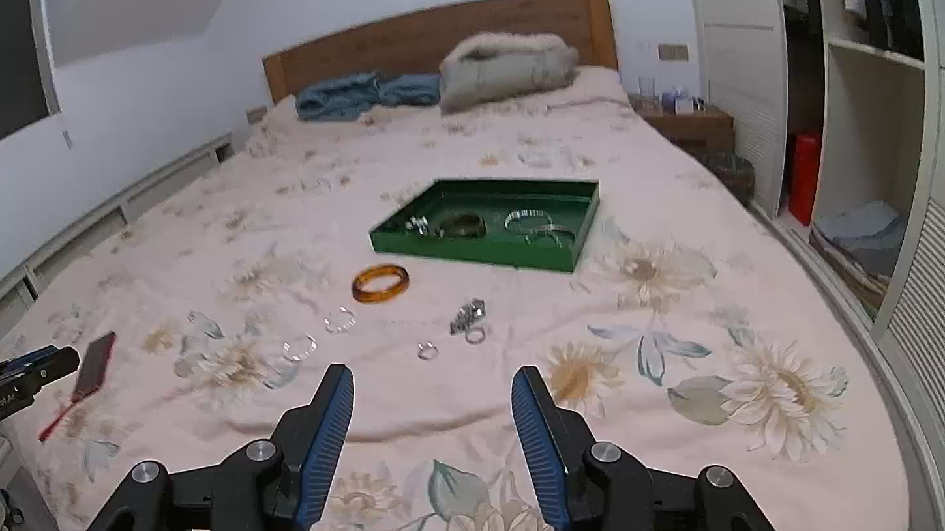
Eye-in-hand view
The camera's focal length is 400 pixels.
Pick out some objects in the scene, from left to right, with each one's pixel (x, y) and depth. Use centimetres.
1. blue folded cloth: [345, 98]; 166.7 cm
2. amber bangle: [359, 294]; 50.0 cm
3. blue folded cloth: [423, 89]; 160.5 cm
4. beige pillow: [465, 84]; 139.7 cm
5. dark bangle: [472, 225]; 61.7 cm
6. green tray: [574, 204]; 61.4 cm
7. wooden nightstand: [709, 129]; 134.5 cm

